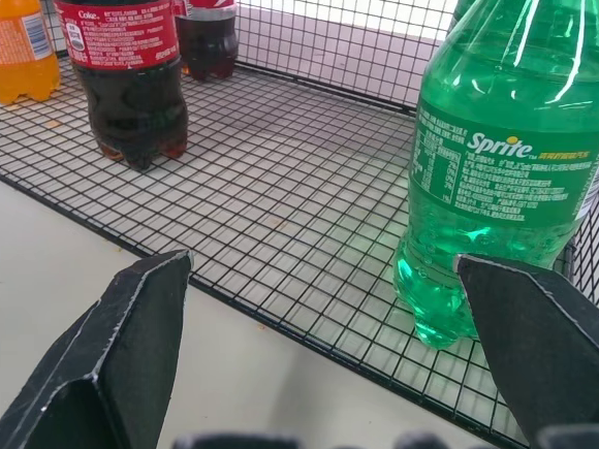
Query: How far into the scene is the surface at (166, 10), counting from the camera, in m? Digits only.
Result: 0.230
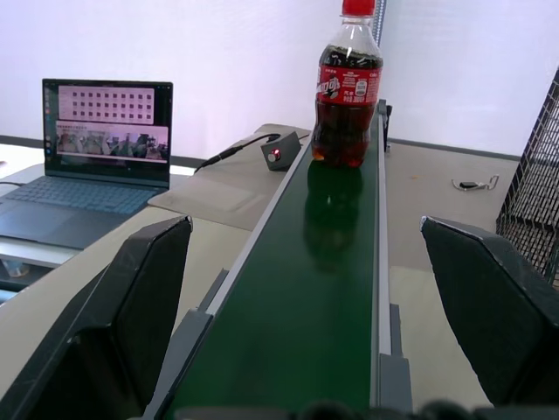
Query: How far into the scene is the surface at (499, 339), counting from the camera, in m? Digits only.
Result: 0.069
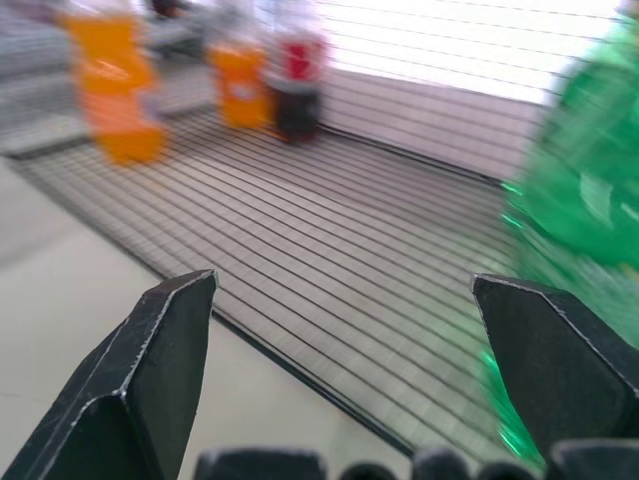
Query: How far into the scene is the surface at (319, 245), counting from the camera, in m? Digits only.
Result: 0.275
